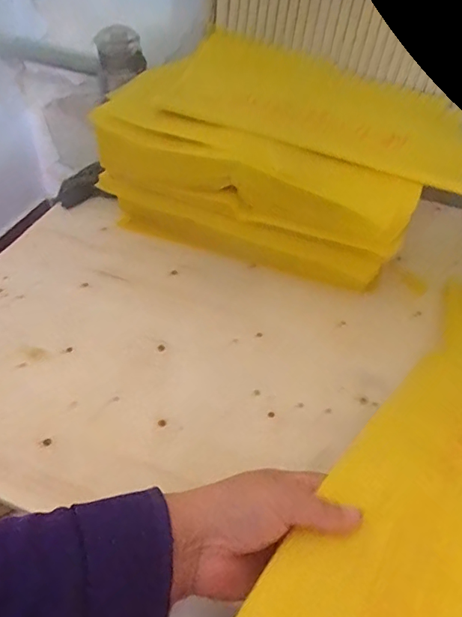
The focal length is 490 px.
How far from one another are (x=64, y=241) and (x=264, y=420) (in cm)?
37.4

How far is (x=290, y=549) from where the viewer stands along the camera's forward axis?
0.940ft

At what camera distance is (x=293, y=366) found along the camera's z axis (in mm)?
530

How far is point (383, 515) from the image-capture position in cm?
31.3

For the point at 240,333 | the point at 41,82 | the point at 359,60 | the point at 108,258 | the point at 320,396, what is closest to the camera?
the point at 320,396

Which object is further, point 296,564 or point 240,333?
point 240,333

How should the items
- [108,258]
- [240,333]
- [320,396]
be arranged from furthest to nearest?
[108,258]
[240,333]
[320,396]

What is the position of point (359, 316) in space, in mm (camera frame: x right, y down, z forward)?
(156, 10, 590)

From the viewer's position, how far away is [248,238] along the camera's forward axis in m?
0.611

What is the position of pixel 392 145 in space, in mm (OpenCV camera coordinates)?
(195, -195, 580)

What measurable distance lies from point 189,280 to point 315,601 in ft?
1.366

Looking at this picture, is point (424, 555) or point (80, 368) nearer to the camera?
point (424, 555)

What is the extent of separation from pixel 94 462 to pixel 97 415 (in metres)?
0.046

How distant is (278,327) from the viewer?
1.878ft

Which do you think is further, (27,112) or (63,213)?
(27,112)

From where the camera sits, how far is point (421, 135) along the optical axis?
575 mm

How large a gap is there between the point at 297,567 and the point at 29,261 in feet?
1.610

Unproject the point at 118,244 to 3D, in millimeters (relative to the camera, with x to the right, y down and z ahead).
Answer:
(-154, -88, 665)

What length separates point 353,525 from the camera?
0.300m

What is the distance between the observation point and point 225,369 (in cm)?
52.5

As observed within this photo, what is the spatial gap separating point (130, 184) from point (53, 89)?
2.008 ft

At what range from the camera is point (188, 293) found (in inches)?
23.71

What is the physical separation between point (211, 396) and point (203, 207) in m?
0.234
